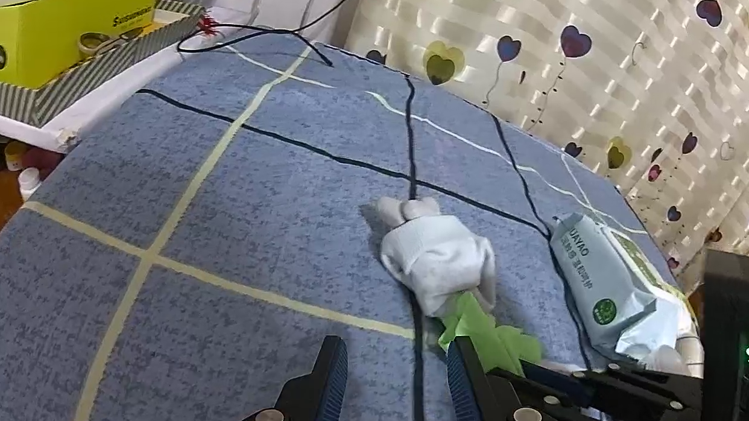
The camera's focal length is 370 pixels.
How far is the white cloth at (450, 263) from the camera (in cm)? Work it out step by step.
Actual span ≈ 7.0 cm
Endpoints: (387, 269), (494, 260)
Apparent span = √((494 − 387)² + (269 − 260)²) = 107 px
Depth = focal length × actual span / apparent span = 370 × 7.0 / 107 = 24.2 cm
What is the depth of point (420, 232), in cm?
23.2
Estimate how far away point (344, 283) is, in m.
0.23
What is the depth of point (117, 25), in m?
0.29
